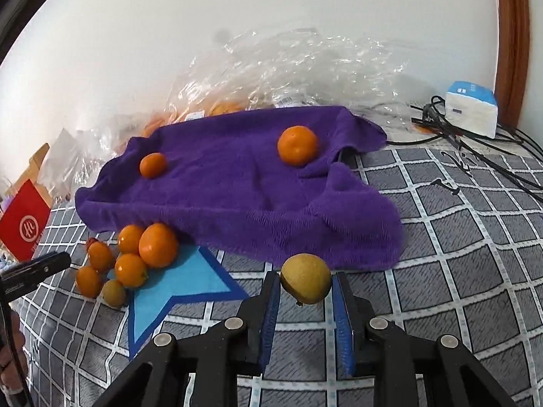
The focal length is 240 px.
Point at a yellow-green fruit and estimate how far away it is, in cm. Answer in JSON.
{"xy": [305, 278], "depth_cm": 10.9}
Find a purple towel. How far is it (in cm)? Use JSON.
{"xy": [244, 192], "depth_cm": 22.9}
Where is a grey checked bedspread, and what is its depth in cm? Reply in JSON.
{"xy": [473, 249], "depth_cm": 14.4}
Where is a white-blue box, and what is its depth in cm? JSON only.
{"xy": [472, 109], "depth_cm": 26.3}
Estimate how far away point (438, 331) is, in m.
0.12
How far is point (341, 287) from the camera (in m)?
0.10
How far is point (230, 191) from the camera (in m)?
0.23
